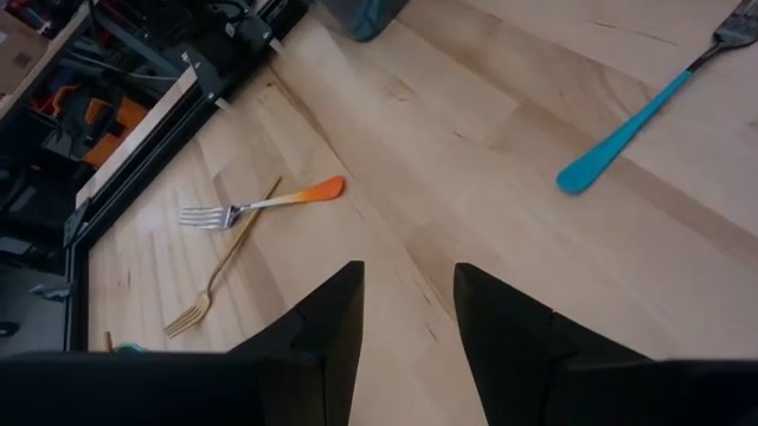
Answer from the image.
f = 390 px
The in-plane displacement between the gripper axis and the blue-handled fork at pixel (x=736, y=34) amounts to 19.5 centimeters right and 7.9 centimeters up.
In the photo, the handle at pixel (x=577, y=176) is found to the right of the gripper.
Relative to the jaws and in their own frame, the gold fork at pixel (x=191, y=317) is 19.8 centimeters left, 16.6 centimeters down and 22.1 centimeters forward.
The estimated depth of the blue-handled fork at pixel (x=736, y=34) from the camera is 22.0 centimeters.
